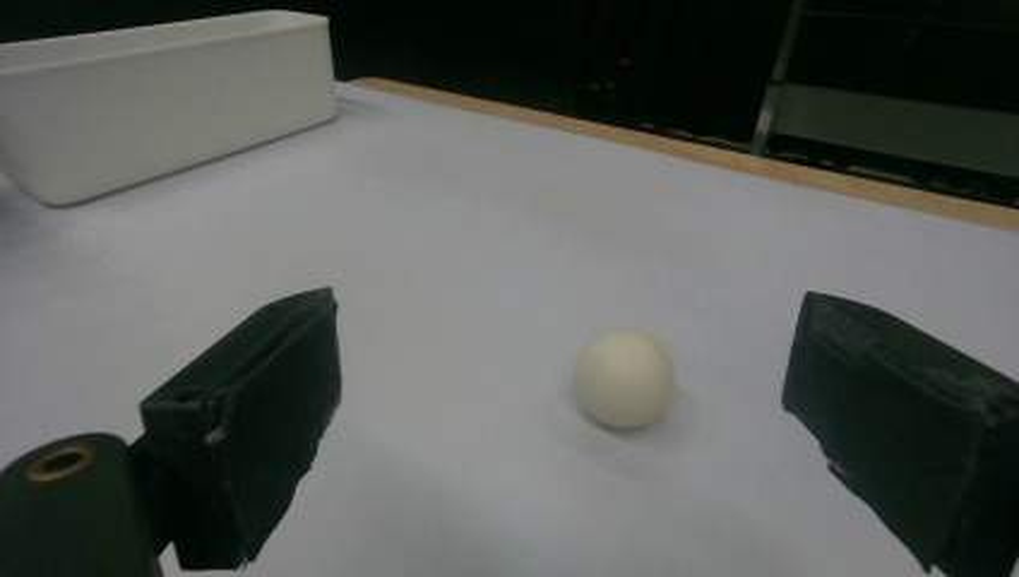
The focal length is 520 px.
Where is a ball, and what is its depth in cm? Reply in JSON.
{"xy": [623, 376], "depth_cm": 20.2}
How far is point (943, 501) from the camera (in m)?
0.062
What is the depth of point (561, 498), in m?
0.197
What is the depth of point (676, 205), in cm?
39.4
